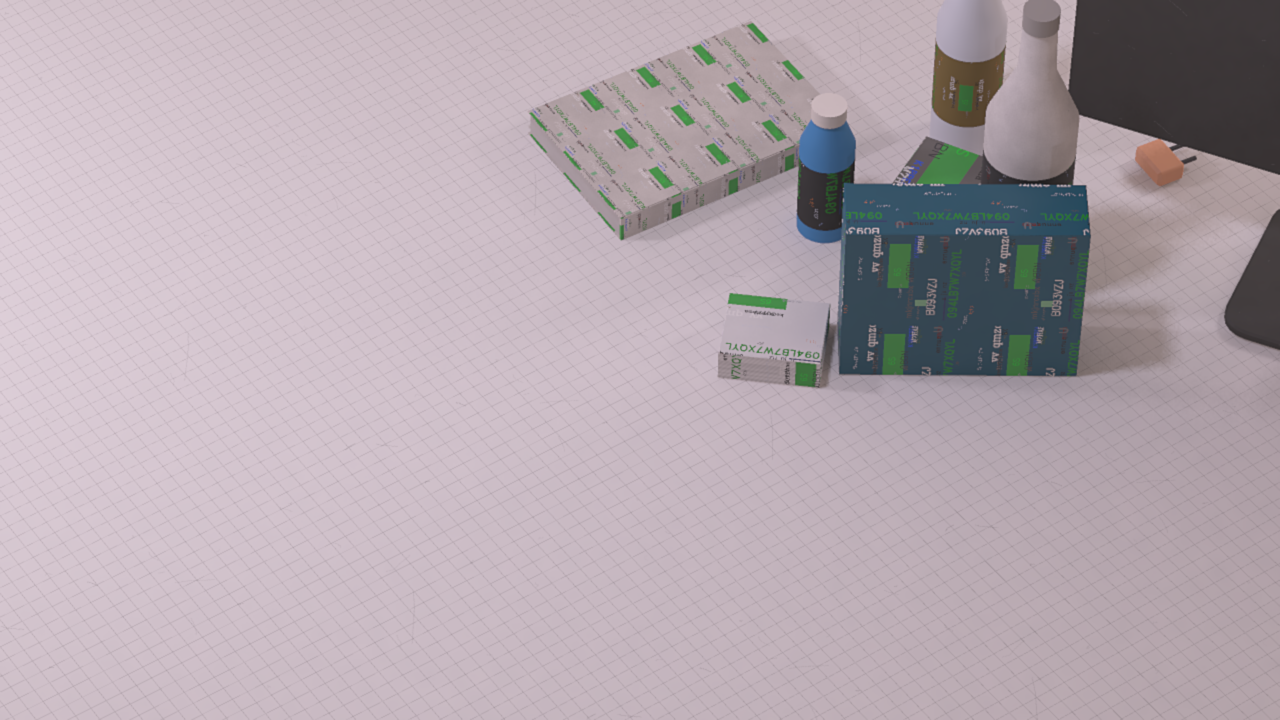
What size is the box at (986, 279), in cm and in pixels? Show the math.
Physical size: about 19.9 cm
Edge pixels: (839, 278), (1085, 280)
Size in the image = sqrt((1085 - 839)^2 + (280 - 278)^2) = 246 px
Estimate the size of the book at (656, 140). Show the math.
Physical size: about 23.4 cm
Edge pixels: (567, 178), (805, 78)
Size in the image = sqrt((805 - 567)^2 + (178 - 78)^2) = 258 px
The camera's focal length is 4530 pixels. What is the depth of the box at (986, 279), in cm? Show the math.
Depth = focal length * physical size / size in the image = 4530 * 19.9 / 246 = 366.5 cm
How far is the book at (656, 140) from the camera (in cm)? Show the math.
Depth = focal length * physical size / size in the image = 4530 * 23.4 / 258 = 410.9 cm
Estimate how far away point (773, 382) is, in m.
3.732
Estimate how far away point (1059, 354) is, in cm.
372.0
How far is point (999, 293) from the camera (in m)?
3.671
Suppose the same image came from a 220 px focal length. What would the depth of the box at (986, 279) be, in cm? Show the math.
Depth = focal length * physical size / size in the image = 220 * 19.9 / 246 = 17.8 cm
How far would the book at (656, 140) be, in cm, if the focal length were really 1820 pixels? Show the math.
Depth = focal length * physical size / size in the image = 1820 * 23.4 / 258 = 165.1 cm
